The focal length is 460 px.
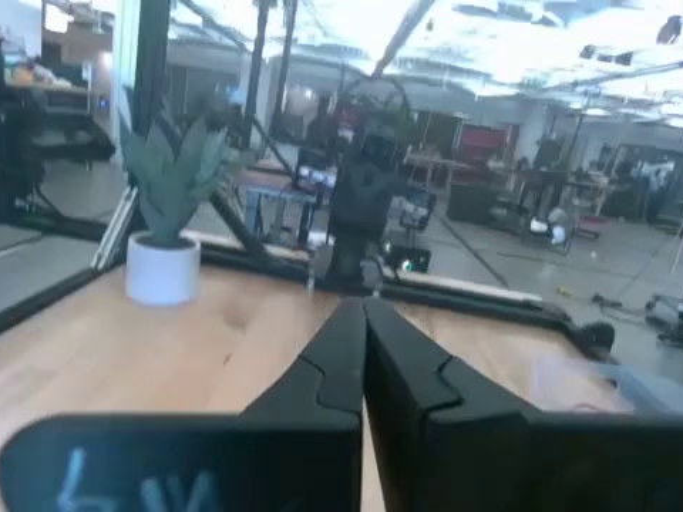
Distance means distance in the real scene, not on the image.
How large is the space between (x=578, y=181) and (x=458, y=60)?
147.8 centimetres

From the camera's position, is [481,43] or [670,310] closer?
[670,310]

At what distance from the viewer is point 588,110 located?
4000 mm

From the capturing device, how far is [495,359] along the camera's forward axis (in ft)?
2.074

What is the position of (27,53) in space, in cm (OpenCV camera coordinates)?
(-220.3, -142.5, 307.2)

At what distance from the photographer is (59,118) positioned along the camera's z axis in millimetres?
836

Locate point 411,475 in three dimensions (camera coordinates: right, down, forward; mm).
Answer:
(10, 33, 70)

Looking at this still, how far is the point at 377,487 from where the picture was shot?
0.355 metres

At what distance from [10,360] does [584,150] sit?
4.488 m

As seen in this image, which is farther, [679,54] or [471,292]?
[679,54]

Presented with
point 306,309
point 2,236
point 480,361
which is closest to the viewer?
point 480,361

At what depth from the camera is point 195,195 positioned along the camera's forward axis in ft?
1.917

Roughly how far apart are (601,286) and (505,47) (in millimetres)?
2056

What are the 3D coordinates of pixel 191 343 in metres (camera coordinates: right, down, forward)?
(-0.171, 0.099, 0.513)

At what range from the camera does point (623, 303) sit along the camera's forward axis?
137.04 inches

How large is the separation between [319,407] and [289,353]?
1.598 feet

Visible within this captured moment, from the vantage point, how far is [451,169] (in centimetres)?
409.0

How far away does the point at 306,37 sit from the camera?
307.6cm

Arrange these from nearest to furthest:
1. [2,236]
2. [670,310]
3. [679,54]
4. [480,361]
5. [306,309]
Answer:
[480,361], [306,309], [2,236], [670,310], [679,54]

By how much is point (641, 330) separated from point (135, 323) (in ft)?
12.574

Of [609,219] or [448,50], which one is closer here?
[448,50]

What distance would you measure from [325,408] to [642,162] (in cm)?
484.7

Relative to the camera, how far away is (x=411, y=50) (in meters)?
3.860
